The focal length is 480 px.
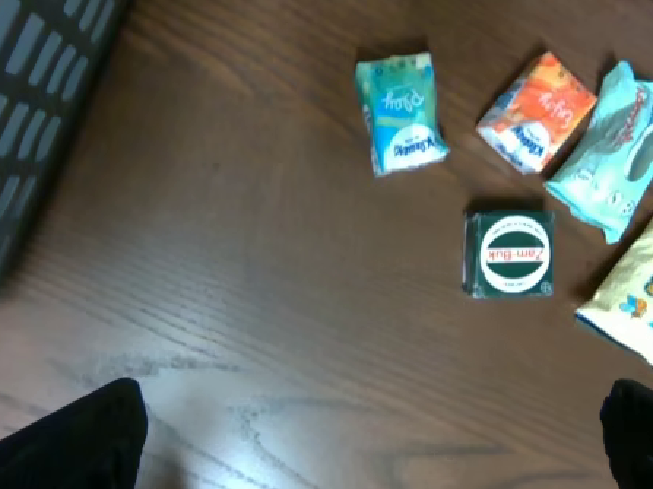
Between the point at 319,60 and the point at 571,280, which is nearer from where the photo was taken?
the point at 319,60

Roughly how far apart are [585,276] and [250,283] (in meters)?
0.26

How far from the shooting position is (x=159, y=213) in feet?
1.09

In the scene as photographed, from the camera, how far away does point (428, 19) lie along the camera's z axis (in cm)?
33.8

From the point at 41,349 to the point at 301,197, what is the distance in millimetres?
200

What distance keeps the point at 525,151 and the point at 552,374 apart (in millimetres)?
182

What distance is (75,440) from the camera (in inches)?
3.25

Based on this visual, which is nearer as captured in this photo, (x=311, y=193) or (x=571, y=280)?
(x=311, y=193)

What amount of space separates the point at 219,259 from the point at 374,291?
0.369 ft

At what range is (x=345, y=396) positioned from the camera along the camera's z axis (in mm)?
354

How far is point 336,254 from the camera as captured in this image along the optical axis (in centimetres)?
34.5

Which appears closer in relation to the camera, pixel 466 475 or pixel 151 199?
pixel 151 199

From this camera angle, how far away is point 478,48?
13.51 inches

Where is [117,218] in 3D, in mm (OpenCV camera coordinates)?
(-138, -18, 330)

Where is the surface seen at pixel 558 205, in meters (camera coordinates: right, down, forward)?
(0.183, -0.031, 0.357)

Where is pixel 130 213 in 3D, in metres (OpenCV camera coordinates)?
(-0.130, -0.021, 0.331)

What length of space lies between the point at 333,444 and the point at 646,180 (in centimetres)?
30.2

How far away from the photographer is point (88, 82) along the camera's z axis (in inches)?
11.51

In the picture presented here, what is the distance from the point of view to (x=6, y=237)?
0.923 feet

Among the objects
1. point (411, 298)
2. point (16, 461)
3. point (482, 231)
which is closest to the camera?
point (16, 461)

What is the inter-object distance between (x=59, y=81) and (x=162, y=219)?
0.11 metres

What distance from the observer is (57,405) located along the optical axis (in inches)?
13.22

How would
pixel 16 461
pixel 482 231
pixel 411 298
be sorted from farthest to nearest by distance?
pixel 411 298, pixel 482 231, pixel 16 461
